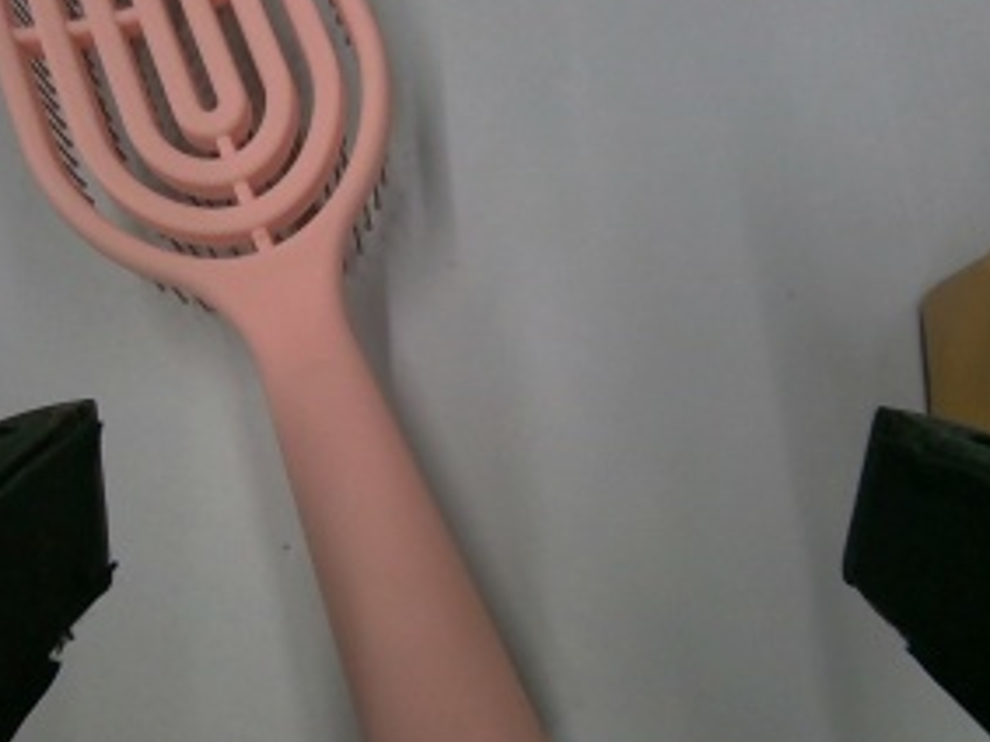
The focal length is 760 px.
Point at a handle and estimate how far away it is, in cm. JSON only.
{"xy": [453, 733], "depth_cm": 11.8}
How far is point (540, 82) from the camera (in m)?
0.187
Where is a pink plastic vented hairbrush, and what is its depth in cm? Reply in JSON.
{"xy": [194, 78], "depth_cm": 15.2}
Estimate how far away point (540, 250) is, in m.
0.176
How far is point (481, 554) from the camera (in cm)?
16.0
